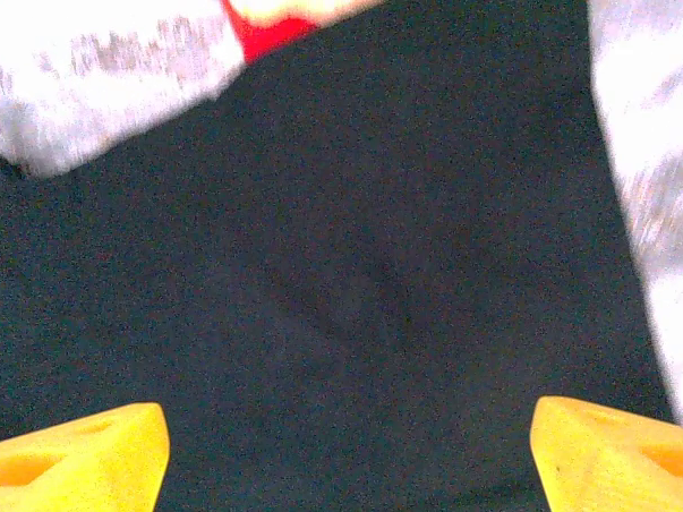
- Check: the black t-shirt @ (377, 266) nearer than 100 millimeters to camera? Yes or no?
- No
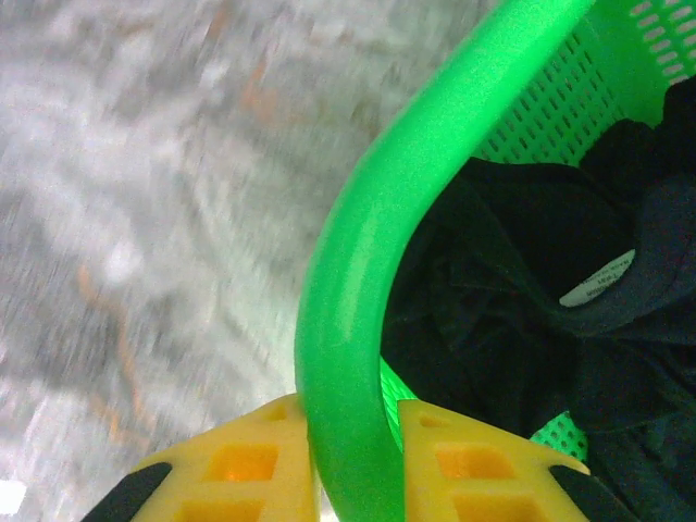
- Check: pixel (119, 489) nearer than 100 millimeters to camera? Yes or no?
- Yes
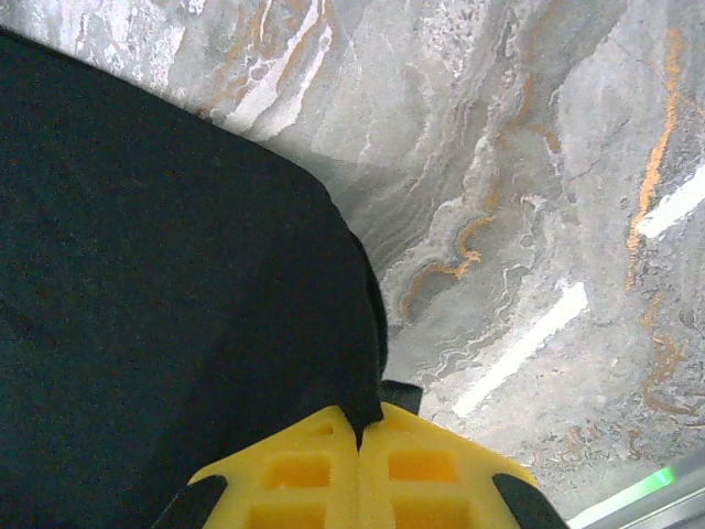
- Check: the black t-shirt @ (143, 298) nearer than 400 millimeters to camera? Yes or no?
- Yes
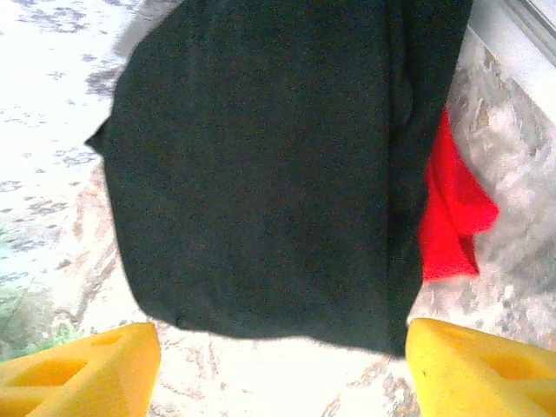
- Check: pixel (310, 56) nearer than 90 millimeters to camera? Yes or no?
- No
